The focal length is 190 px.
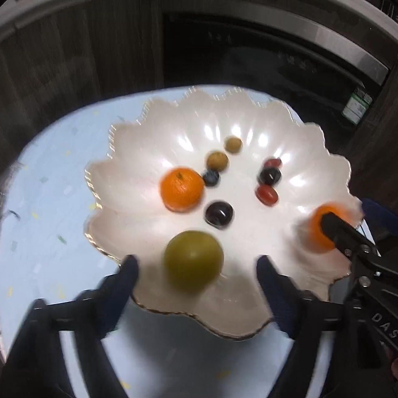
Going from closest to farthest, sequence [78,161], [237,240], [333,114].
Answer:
[237,240] → [78,161] → [333,114]

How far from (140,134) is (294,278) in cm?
23.0

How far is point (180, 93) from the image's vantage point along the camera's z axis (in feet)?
1.138

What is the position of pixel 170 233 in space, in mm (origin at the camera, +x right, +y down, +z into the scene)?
(-29, 35, 190)

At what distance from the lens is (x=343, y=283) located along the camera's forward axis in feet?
0.551

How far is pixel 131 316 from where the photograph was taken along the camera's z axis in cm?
14.8

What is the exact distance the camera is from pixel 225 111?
24.6 centimetres

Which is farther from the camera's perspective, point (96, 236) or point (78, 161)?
point (78, 161)

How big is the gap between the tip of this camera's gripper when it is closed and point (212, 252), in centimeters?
1.2

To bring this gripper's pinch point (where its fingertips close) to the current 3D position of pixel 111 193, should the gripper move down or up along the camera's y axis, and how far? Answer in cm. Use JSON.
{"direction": "up", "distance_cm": 4.8}

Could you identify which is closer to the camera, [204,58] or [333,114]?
[333,114]

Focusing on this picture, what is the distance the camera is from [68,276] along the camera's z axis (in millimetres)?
159

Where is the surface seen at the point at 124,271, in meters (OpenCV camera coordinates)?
(-0.039, 0.037, 0.088)

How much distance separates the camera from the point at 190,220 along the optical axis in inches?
7.89

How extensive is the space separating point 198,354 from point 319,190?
233 mm

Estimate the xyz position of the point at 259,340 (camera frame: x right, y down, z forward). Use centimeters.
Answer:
(6.1, 14.0, 14.0)

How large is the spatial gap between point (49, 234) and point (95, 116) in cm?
23.9

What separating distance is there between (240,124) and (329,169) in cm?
13.9

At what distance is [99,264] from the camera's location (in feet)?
0.564

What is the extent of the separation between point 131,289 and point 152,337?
97 millimetres

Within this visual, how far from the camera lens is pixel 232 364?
0.126 m

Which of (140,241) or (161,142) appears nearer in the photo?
(140,241)

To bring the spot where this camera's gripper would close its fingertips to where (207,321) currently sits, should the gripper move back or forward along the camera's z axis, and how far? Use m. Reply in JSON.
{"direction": "back", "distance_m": 0.027}

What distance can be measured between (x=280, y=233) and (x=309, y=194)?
71mm

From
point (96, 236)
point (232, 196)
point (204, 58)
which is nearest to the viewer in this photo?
point (96, 236)

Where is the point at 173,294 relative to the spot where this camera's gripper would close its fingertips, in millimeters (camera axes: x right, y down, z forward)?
(-17, 29, -3)

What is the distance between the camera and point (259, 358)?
0.129 meters
